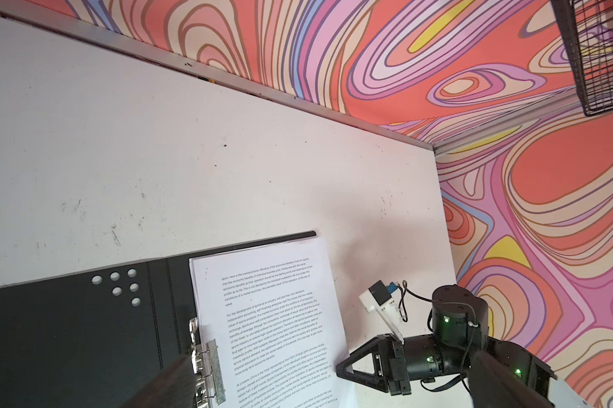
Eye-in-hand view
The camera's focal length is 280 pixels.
How far should you strafe to line up with the metal spine clip, in cm? Answer in JSON. Use signs: + is right. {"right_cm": -14.4}
Along the line the hand is pointing, how far ahead of the fingertips does the metal spine clip lie, in cm? Answer in JSON. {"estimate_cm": 16.6}
